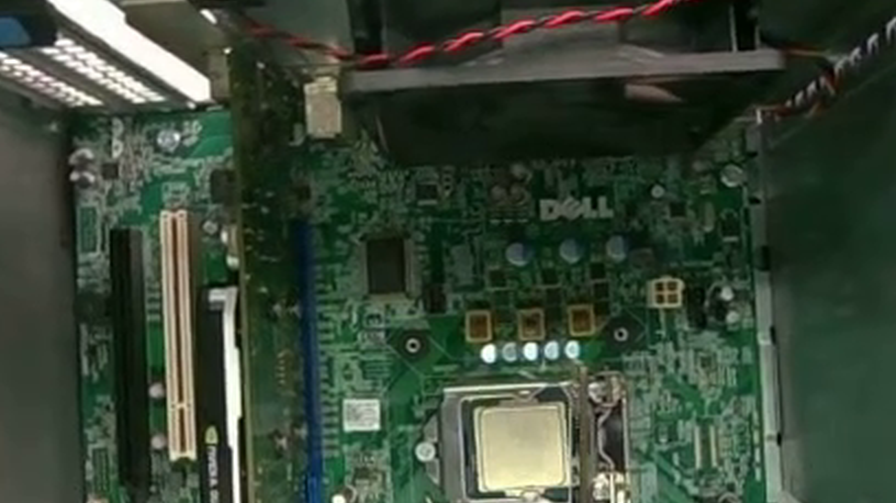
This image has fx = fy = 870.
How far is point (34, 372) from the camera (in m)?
0.287
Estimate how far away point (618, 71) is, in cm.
17.3
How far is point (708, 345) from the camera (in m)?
0.316
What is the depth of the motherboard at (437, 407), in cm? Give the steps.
True size ~ 24.3 cm
Endpoints: (84, 411), (760, 405)
Apparent size = sqrt((760 - 84)**2 + (411 - 405)**2) = 676 px
Depth = focal length * true size / apparent size = 870 * 24.3 / 676 = 31.3 cm
